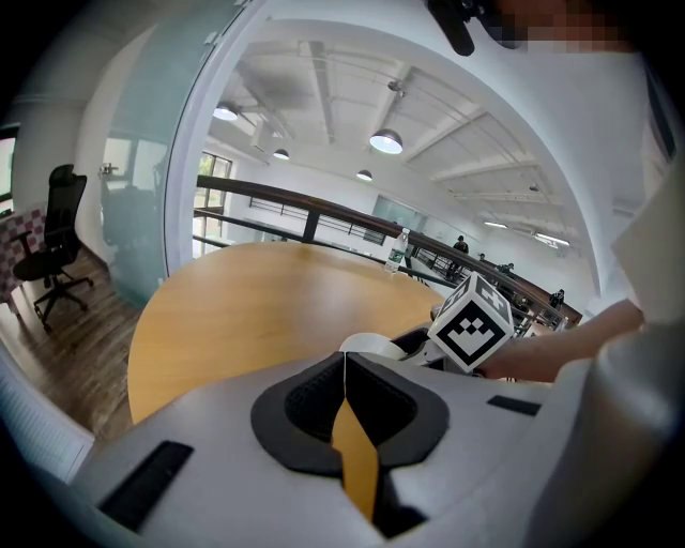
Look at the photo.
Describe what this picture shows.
A fisheye view over a gripper shows a round wooden table with a water bottle, a person's arm beside a marker cube, an office chair behind to the left, and a large white-ceilinged hall beyond a railing.
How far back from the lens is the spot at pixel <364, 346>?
Approx. 0.27 meters.
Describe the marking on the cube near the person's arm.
The white cube has black square markers with blocky, pixel-like white patterns inside them.
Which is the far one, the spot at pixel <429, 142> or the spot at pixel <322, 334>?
The spot at pixel <429, 142>.
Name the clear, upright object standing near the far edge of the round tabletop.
A plastic water bottle
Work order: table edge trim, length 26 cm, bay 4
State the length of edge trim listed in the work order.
The listed edge trim length is 26 cm.
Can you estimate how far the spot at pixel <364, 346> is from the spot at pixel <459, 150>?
Approx. 5.77 meters.
